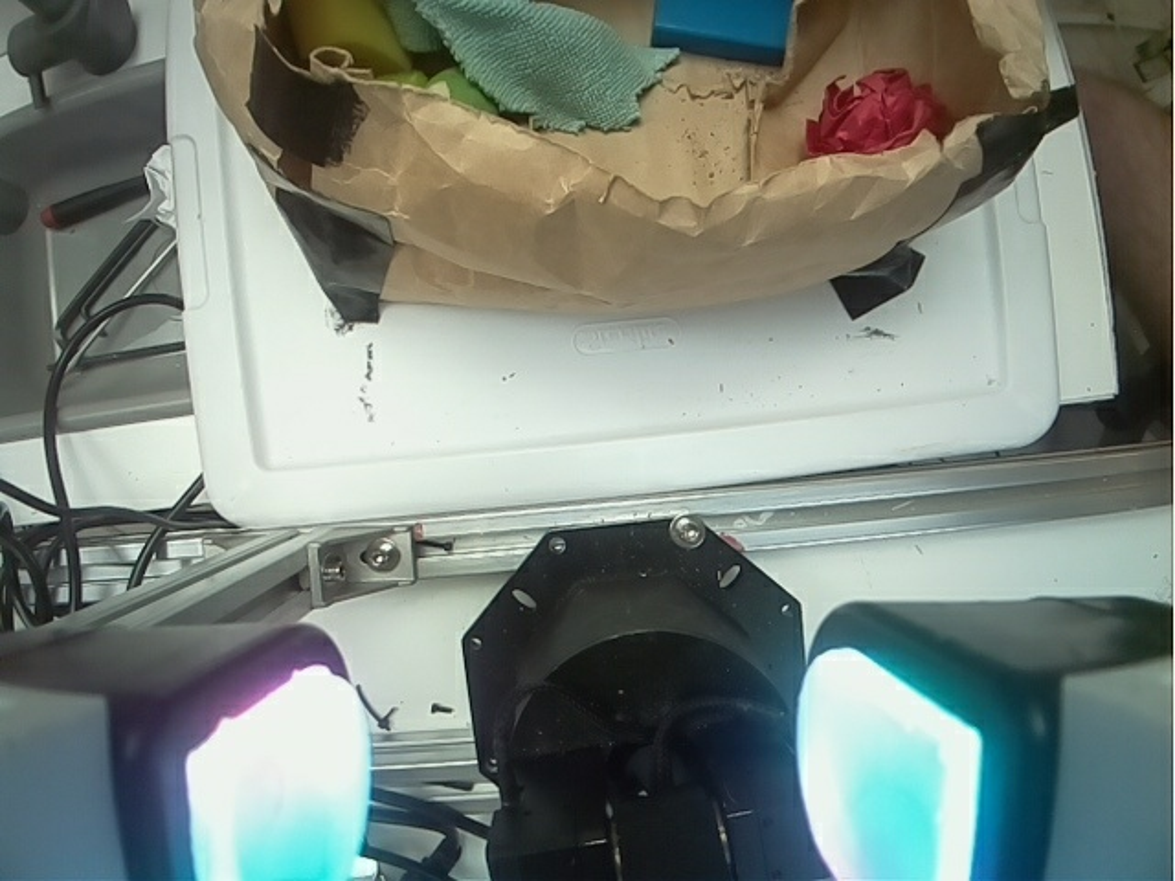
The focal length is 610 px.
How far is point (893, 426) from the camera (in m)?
0.30
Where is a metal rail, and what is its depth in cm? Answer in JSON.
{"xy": [735, 516], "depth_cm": 30.3}
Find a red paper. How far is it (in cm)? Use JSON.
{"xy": [880, 114], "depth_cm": 23.8}
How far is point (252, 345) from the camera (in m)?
0.31
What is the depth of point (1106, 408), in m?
0.30
